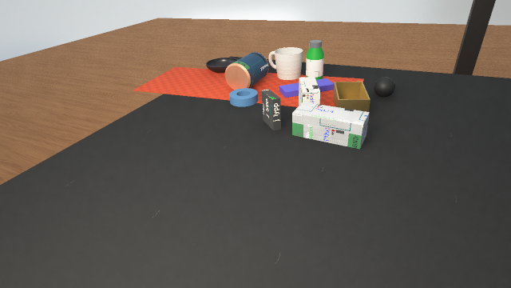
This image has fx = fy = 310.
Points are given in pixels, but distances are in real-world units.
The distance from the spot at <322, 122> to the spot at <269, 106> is 0.110 m.
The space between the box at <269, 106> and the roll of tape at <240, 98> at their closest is 0.081 m.
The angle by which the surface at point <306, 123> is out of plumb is 0°.
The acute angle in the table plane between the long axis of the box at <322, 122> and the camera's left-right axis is 29°.
